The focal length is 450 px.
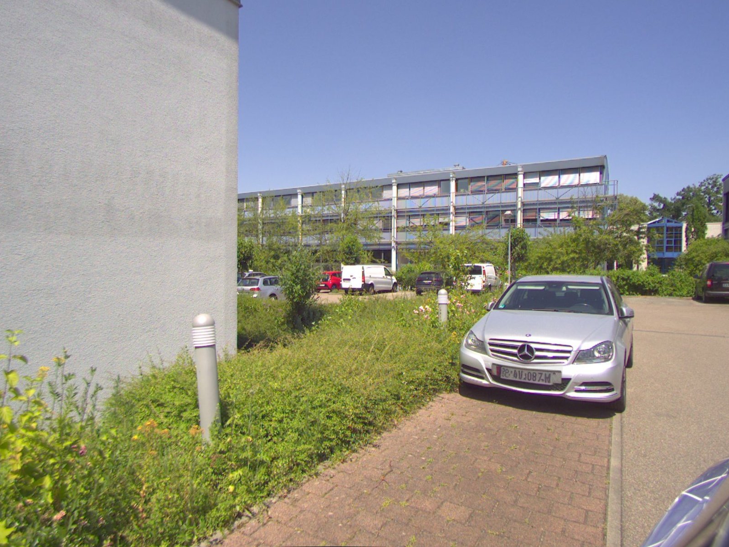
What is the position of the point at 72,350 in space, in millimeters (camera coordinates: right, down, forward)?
(-4063, 1029, 6035)

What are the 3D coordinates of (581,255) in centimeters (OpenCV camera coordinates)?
(1364, -112, 2959)

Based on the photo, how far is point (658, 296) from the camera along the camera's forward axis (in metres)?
24.6

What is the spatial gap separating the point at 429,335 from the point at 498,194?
120 feet

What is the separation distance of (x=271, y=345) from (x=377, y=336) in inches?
324

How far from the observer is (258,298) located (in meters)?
18.0

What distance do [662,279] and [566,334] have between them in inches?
984

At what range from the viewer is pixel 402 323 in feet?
26.5

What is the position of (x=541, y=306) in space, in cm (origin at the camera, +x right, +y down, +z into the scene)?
(230, 41, 612)

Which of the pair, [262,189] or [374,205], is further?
[262,189]

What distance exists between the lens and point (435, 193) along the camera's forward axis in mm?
43863

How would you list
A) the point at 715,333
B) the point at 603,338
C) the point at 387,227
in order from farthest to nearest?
the point at 387,227 → the point at 715,333 → the point at 603,338

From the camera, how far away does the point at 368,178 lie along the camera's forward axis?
154 ft

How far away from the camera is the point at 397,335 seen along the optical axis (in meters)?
7.04

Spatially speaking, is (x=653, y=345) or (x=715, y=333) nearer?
(x=653, y=345)

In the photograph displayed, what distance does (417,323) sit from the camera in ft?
26.6

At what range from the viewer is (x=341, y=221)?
44281 mm

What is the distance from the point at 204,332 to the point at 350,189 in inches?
1316

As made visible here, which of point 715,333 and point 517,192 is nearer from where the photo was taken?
point 715,333

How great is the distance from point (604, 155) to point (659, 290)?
14.9 m

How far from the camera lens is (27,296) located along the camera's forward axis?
5.56 metres

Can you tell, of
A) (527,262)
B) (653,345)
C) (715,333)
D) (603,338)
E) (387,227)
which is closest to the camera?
(603,338)

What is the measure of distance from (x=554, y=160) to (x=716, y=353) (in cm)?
3301
